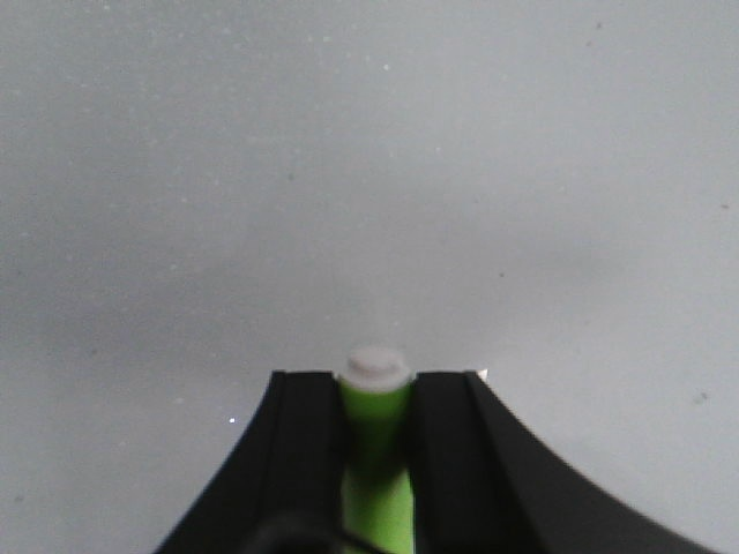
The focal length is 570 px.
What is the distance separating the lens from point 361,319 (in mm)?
139

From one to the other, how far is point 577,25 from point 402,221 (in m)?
0.059

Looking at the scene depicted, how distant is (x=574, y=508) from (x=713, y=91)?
0.110 metres

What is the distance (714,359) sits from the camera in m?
0.147

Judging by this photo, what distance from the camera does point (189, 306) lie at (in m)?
0.135

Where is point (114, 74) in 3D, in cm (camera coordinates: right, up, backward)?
(-5.4, 4.1, -12.4)

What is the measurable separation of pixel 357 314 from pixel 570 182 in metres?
0.060

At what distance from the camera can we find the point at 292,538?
7.2cm

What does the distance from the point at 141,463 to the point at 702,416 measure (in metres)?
0.143

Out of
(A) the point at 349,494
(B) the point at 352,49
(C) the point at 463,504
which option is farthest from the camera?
(B) the point at 352,49

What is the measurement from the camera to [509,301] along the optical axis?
140 millimetres

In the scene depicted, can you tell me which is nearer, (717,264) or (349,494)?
(349,494)

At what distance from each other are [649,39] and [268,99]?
0.088 meters

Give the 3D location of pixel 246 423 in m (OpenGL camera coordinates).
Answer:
(-0.029, -0.039, -0.141)

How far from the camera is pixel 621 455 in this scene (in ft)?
0.490

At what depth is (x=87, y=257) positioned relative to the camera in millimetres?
131

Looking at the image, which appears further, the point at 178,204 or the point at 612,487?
the point at 612,487

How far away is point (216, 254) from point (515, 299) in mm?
73

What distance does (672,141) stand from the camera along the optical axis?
136mm

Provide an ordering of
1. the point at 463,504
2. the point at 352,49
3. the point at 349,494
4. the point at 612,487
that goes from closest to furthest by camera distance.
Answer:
the point at 463,504
the point at 349,494
the point at 352,49
the point at 612,487

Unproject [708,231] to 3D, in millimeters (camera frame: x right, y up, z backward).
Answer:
(84, 8, -141)

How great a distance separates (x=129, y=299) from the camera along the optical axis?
13.3 centimetres

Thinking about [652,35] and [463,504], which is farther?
[652,35]
